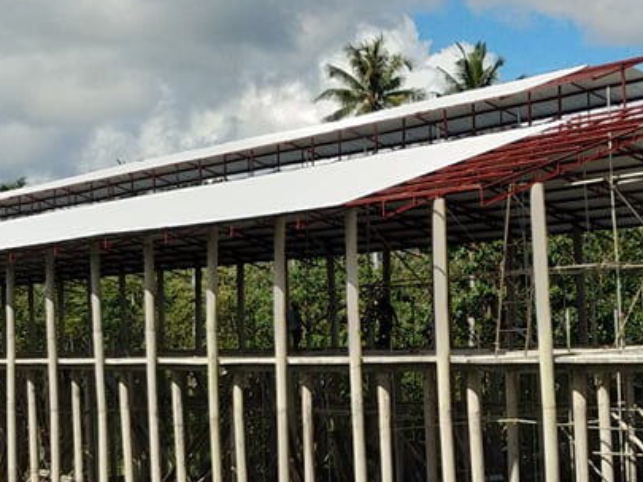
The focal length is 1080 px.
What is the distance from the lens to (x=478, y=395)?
19478 mm

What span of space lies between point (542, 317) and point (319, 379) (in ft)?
39.8

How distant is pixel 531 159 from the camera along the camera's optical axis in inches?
731

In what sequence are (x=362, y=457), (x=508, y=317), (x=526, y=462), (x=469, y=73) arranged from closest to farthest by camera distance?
(x=362, y=457) → (x=508, y=317) → (x=526, y=462) → (x=469, y=73)

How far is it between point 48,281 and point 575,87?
14.0 metres

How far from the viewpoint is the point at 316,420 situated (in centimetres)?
3047

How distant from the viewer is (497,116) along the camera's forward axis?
24.0 metres

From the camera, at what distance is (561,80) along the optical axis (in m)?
21.3

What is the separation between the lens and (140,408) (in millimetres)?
30985

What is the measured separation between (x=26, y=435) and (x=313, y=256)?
40.7ft

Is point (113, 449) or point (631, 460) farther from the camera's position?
point (113, 449)

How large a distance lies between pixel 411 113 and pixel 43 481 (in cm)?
1524

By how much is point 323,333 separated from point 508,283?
1713cm

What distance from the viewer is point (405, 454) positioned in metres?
29.7

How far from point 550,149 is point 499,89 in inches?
203

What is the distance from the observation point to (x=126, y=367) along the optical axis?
87.6 feet

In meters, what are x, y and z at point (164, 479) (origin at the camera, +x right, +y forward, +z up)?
(-4.35, 29.82, -6.62)

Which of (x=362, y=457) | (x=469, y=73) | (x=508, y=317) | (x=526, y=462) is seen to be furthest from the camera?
(x=469, y=73)

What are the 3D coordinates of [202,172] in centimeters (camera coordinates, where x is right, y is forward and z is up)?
(-324, 2970, 188)

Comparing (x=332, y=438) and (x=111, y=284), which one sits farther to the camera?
(x=111, y=284)

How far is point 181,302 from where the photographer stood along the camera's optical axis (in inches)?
1986

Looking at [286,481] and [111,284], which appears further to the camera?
[111,284]

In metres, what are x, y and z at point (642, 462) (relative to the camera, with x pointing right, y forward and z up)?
(8.68, 28.48, -5.99)
